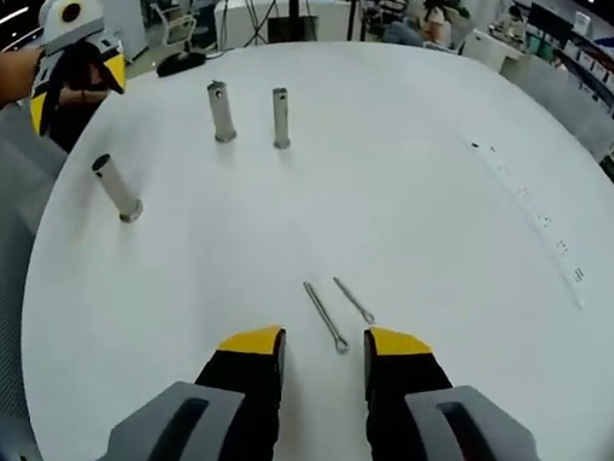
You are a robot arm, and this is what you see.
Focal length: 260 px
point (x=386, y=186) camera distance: 22.4 cm
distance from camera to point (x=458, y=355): 13.8 cm
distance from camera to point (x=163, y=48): 291.5 cm
